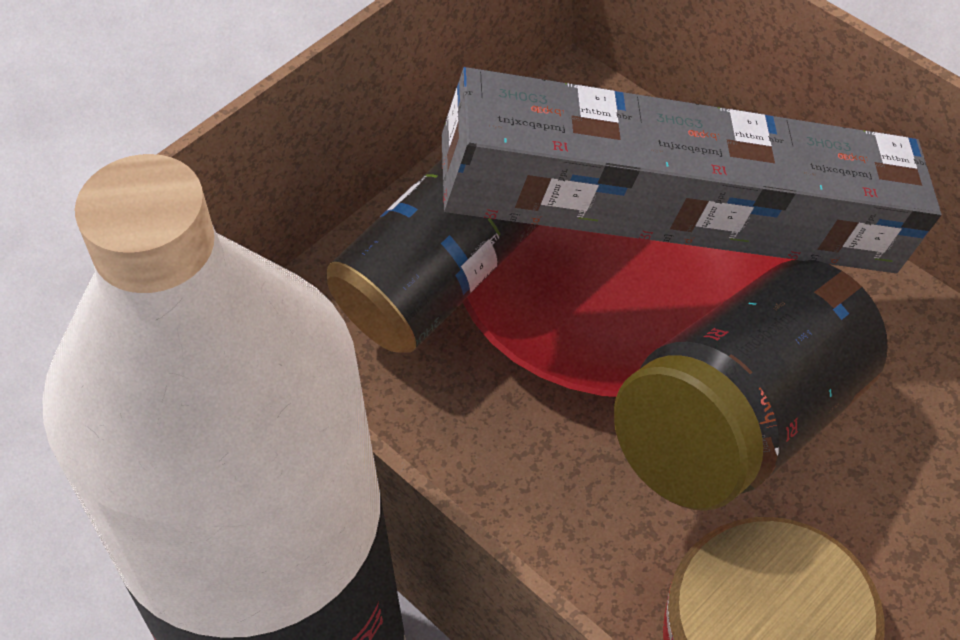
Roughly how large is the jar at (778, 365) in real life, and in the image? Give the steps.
Actual size ≈ 12.3 cm
Edges: (634, 469), (871, 300)
Apparent size = √((871 - 634)² + (469 - 300)²) = 291 px
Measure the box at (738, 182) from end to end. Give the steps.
Actual size ≈ 20.5 cm
Edges: (442, 137), (941, 214)
Apparent size = √((941 - 442)² + (214 - 137)²) = 505 px
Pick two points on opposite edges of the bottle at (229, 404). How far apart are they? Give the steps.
Actual size ≈ 8.6 cm
Edges: (47, 437), (359, 381)
Apparent size = √((359 - 47)² + (437 - 381)²) = 317 px
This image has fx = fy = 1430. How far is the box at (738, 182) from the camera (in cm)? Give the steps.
Depth = focal length · actual size / apparent size = 1430 · 20.5 / 505 = 58.0 cm
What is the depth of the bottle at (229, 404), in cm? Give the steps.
Depth = focal length · actual size / apparent size = 1430 · 8.6 / 317 = 38.8 cm
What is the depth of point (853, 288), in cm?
58.8
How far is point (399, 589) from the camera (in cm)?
61.0
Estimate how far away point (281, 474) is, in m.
0.379
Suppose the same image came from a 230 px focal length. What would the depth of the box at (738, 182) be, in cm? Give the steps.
Depth = focal length · actual size / apparent size = 230 · 20.5 / 505 = 9.3 cm
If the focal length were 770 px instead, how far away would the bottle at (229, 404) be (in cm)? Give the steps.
Depth = focal length · actual size / apparent size = 770 · 8.6 / 317 = 20.9 cm
